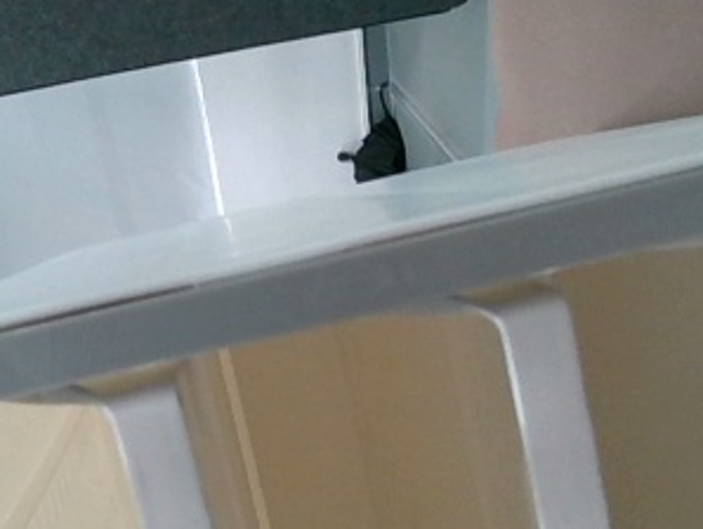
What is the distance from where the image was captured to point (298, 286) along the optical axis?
0.482ft

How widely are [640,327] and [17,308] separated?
122 millimetres

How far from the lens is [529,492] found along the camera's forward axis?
0.529ft

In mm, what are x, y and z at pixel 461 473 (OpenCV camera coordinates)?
(24, 46, 205)

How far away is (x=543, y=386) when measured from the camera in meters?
0.158

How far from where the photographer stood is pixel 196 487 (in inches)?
5.72

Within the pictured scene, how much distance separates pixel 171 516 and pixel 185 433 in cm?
1.4

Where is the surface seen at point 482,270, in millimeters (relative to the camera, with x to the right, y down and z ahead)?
(21, 1, 152)

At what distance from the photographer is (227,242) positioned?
0.222 m

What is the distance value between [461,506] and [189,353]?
0.094 meters

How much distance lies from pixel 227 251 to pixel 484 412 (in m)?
0.059

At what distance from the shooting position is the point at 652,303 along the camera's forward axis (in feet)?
0.626

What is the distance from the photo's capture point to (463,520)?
214 mm

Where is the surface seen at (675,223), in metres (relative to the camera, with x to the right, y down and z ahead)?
(0.051, -0.006, 0.154)

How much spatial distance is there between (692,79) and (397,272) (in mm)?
296

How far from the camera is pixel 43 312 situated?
143 millimetres

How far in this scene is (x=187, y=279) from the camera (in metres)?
0.146
